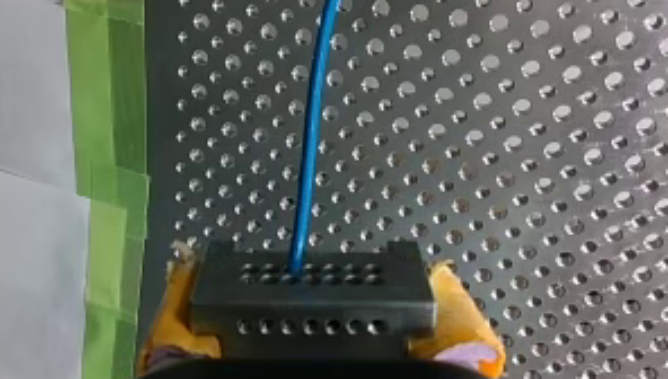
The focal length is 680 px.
Is the spot at x=610, y=276 less than 30in from the camera?
A: Yes
B: No
A
In this photo, does the spot at x=581, y=303 lie less than 20in from the point the shot was taken from?
A: No
B: Yes
B
For this image, is the spot at x=328, y=91 less than 30in away from the camera?
A: Yes
B: No
A
Determine whether the spot at x=414, y=143 is positioned at a distance of less than 30in from the camera.
A: Yes
B: No
A
Depth of the spot at x=95, y=93 from the viewer?
A: 8.2in
B: 16.2in
B
Checking: how far is the spot at x=610, y=276 from the spot at x=581, y=303?
0.9in
How far into the scene is the spot at x=493, y=120, counting from the camera?
A: 14.4in
B: 9.6in
A
